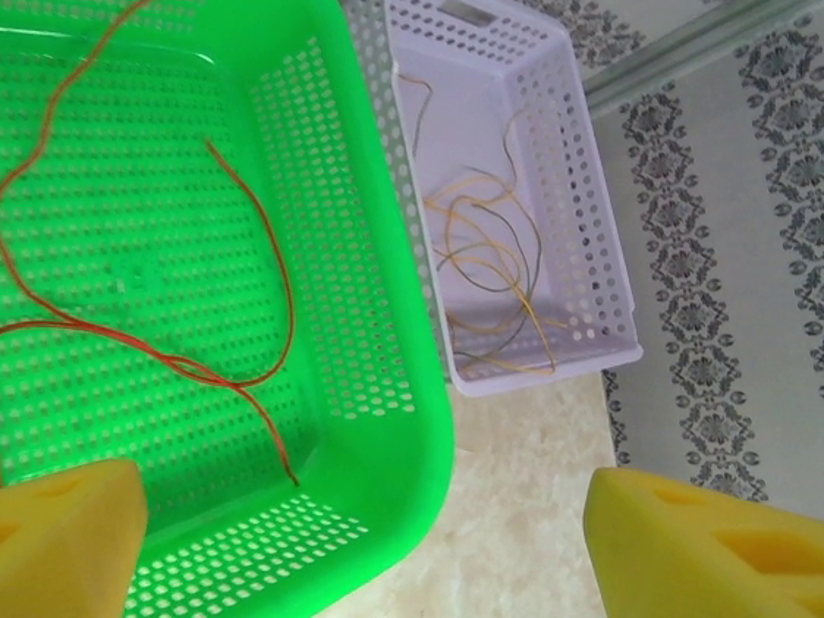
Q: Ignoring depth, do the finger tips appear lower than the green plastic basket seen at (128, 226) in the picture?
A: yep
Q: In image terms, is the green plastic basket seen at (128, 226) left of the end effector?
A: yep
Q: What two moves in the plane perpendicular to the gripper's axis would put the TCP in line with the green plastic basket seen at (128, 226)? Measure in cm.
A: left by 14.4 / down by 5.1
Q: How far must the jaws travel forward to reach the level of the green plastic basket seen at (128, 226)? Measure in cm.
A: 25.7
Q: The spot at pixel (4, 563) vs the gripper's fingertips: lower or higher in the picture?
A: lower
